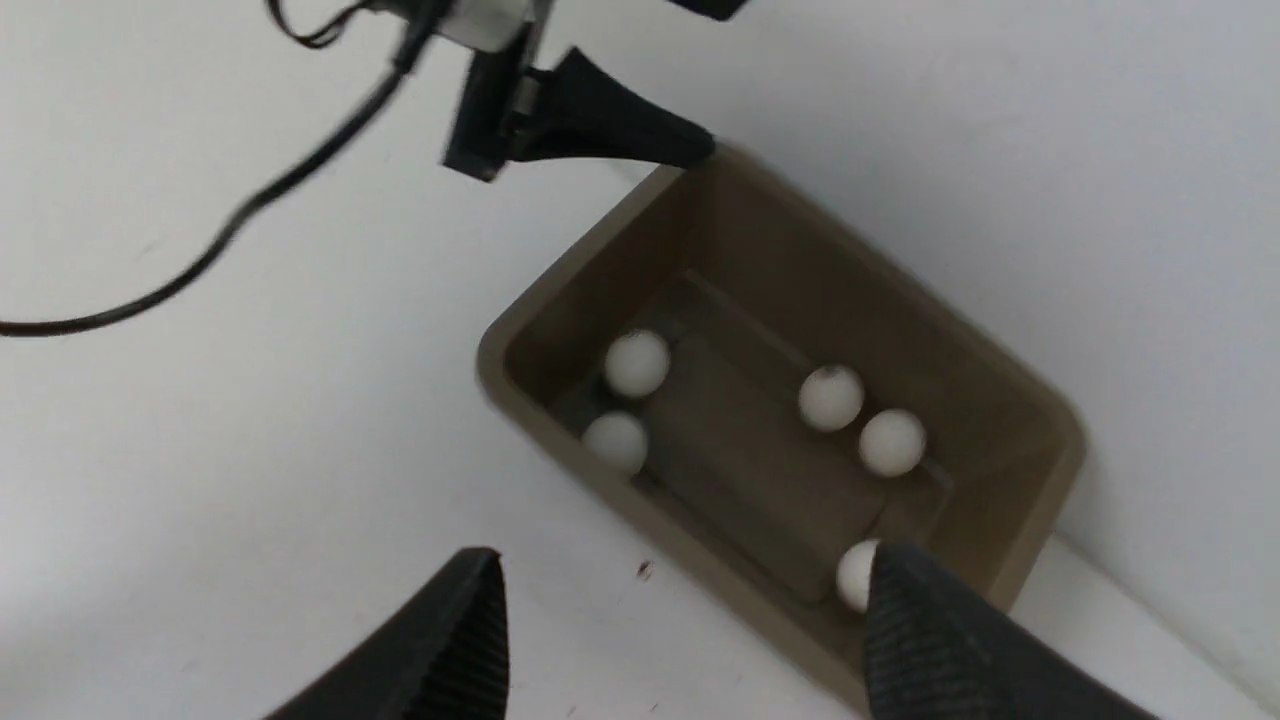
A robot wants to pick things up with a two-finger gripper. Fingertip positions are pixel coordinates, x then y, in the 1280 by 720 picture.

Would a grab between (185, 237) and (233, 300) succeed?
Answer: Yes

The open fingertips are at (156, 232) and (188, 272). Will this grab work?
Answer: No

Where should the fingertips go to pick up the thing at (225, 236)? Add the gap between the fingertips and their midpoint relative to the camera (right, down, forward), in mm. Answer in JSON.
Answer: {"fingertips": [[193, 251], [227, 285]], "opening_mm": 31, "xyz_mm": [-268, -65, 545]}

